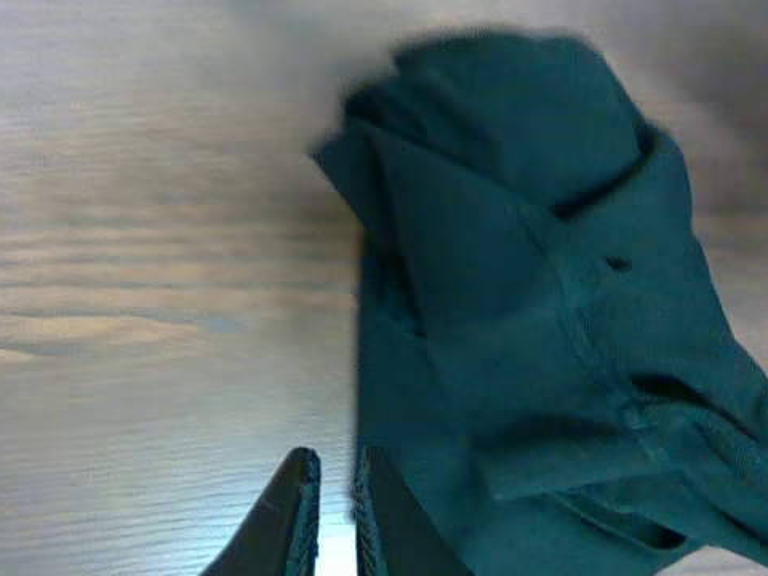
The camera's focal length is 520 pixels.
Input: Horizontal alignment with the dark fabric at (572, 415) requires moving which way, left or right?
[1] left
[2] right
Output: [2] right
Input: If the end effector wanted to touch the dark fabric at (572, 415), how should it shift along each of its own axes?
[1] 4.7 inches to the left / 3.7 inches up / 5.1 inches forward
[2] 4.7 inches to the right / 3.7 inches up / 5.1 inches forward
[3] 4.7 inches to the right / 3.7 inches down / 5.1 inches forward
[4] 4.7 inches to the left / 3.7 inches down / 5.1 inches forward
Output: [3] 4.7 inches to the right / 3.7 inches down / 5.1 inches forward
